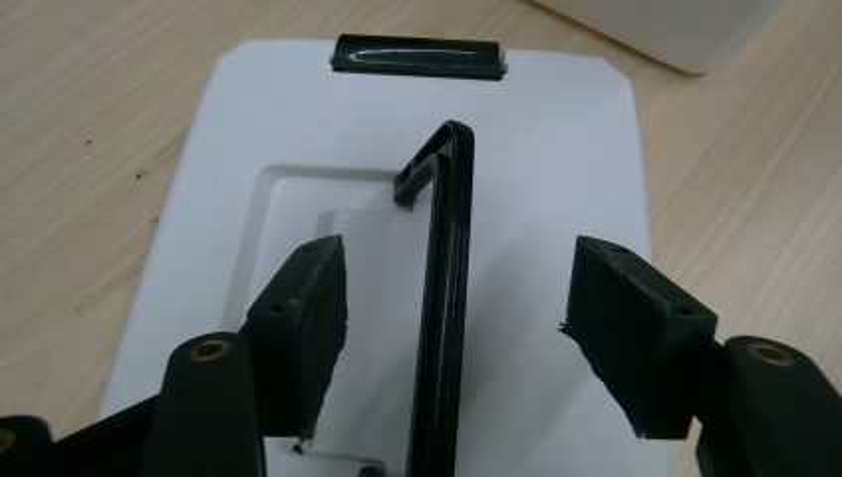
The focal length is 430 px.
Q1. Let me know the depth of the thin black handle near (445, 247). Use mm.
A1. roughly 102 mm

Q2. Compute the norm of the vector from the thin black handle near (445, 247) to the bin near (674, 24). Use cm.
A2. roughly 15.7 cm

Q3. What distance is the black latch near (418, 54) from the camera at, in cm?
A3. roughly 17.3 cm

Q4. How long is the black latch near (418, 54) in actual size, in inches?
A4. roughly 2.7 in

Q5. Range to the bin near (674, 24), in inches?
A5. roughly 7.1 in

